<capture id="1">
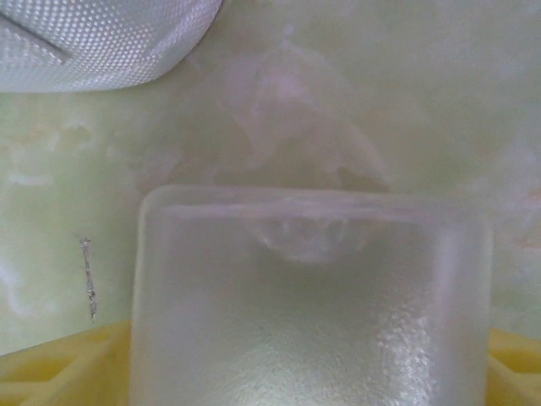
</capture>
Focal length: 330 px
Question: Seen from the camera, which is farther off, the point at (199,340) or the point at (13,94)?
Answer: the point at (13,94)

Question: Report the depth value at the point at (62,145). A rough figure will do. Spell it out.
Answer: twelve centimetres

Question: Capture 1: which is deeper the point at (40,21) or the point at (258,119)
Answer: the point at (258,119)

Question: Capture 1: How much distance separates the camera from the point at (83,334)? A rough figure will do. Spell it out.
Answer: eight centimetres

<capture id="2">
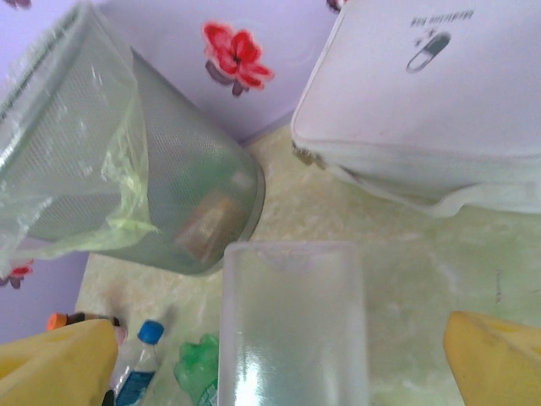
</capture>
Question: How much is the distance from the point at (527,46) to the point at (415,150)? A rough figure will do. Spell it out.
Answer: ten centimetres

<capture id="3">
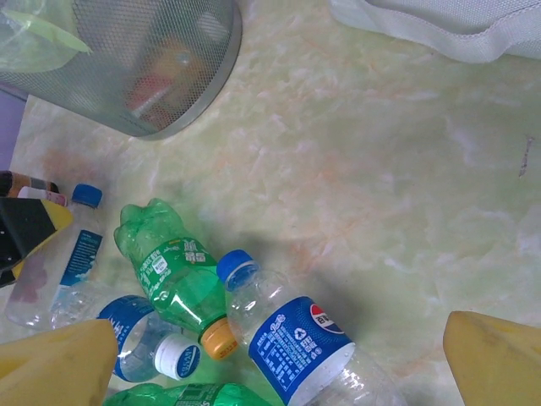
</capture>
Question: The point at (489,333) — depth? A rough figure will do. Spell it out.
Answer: seven centimetres

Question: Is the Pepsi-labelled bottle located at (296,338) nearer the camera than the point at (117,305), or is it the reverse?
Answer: the Pepsi-labelled bottle located at (296,338)

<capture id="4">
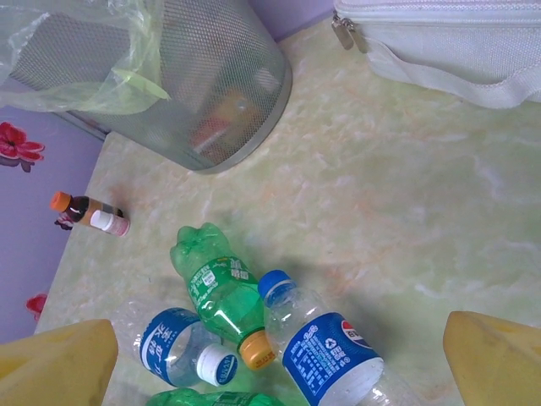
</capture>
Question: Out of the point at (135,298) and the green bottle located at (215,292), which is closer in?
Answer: the green bottle located at (215,292)

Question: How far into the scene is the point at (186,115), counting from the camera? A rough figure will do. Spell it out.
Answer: thirty-five centimetres

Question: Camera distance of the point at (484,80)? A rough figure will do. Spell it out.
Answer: twenty-four centimetres

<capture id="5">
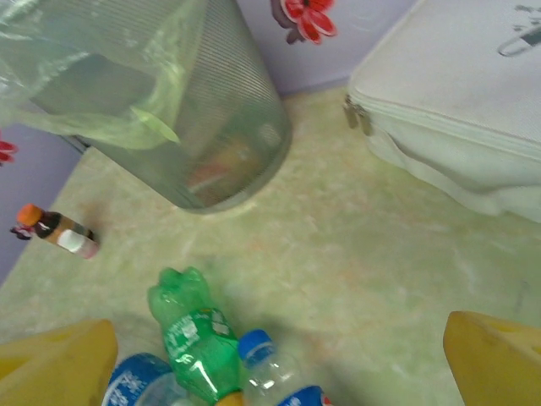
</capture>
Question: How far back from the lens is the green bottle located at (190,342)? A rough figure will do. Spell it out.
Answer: twenty-eight centimetres

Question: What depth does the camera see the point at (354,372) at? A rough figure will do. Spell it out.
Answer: twenty-seven centimetres

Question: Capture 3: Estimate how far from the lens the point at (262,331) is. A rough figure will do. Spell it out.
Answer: twenty-one centimetres

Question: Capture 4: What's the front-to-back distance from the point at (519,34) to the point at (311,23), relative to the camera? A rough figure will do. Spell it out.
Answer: twenty-eight centimetres

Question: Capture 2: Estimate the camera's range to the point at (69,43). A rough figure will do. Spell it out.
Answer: twenty-six centimetres

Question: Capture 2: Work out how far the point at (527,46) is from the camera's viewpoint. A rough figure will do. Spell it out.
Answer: twenty-three centimetres

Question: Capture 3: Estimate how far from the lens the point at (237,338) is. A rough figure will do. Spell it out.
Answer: twenty-two centimetres

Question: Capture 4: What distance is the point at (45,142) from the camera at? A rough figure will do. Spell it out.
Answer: seventy-one centimetres

